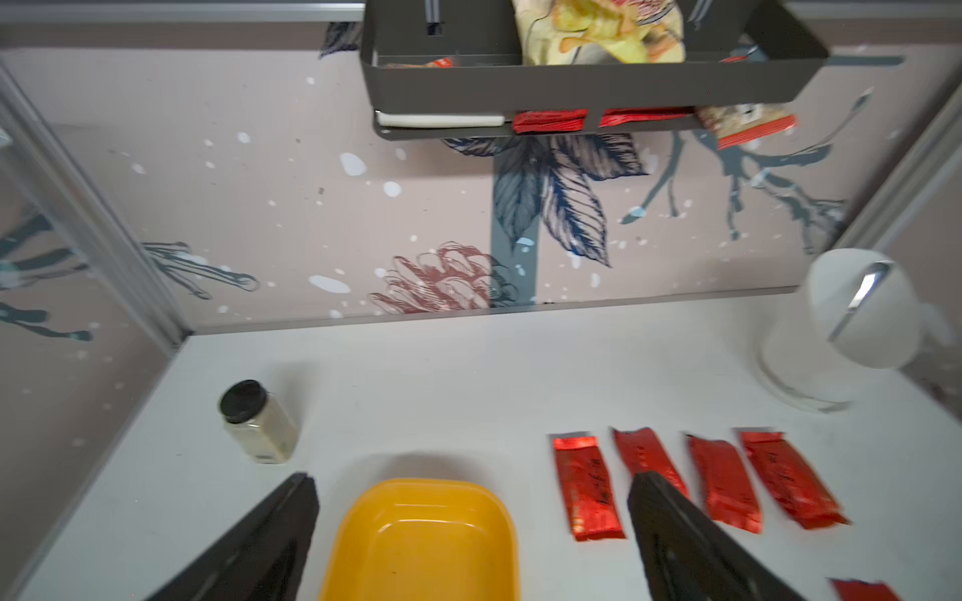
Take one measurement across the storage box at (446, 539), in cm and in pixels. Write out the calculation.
Real span ~ 16.2 cm
Edge pixels: (334, 539), (516, 539)
Span in pixels = 516 - 334 = 182 px
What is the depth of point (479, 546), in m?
0.343
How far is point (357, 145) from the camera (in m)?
0.444
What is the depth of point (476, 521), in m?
0.351
